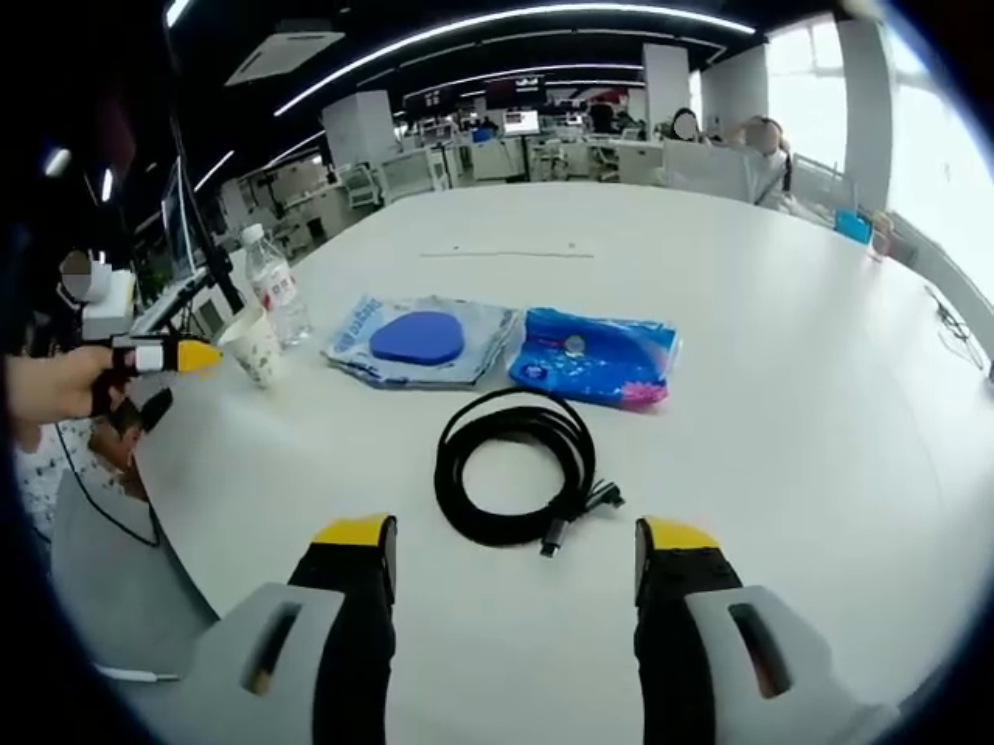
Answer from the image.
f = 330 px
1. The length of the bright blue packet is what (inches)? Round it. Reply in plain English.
The real-world length of the bright blue packet comes to approximately 5 inches.
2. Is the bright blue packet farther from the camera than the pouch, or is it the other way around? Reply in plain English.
Of the two, the bright blue packet and the pouch, the farther is the pouch.
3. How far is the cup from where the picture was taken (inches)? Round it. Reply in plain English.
The camera is separated from the cup by 11 inches.
